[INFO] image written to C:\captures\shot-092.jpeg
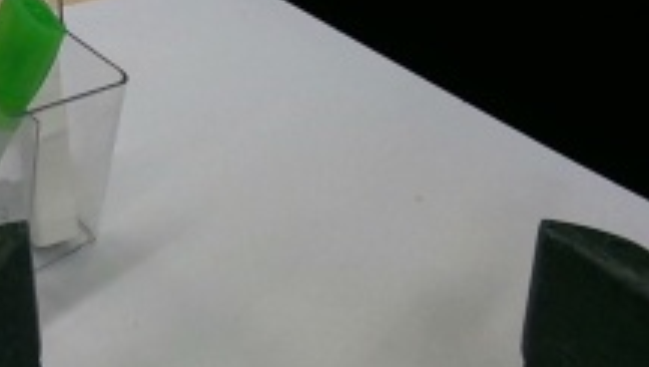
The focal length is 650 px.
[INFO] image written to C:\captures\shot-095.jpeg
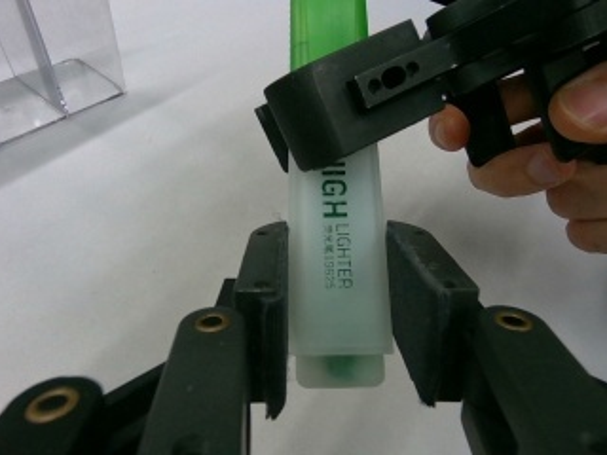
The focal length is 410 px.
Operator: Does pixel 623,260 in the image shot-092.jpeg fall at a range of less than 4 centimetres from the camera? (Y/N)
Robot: N.
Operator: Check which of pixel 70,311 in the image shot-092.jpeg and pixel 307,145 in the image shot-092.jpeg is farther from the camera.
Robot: Pixel 307,145 in the image shot-092.jpeg.
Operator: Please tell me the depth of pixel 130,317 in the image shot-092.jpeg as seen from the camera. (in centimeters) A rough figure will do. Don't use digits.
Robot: Twenty-six centimetres.
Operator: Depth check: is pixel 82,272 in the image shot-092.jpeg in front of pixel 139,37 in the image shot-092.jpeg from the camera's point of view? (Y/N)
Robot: Y.
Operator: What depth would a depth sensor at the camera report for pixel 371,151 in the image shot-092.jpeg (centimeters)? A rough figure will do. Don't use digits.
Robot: Forty-three centimetres.
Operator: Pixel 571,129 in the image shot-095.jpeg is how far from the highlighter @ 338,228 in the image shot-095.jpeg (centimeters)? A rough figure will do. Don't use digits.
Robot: Eight centimetres.
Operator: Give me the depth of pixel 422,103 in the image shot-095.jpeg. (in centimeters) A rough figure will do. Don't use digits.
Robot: Nine centimetres.
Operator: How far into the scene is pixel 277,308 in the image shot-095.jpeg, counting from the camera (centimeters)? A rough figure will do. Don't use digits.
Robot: Seven centimetres.
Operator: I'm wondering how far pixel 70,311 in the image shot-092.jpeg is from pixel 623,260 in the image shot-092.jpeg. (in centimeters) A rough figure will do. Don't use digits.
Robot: Twenty-two centimetres.
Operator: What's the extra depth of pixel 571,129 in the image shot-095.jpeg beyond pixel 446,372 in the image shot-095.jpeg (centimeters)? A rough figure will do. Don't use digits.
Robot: Five centimetres.
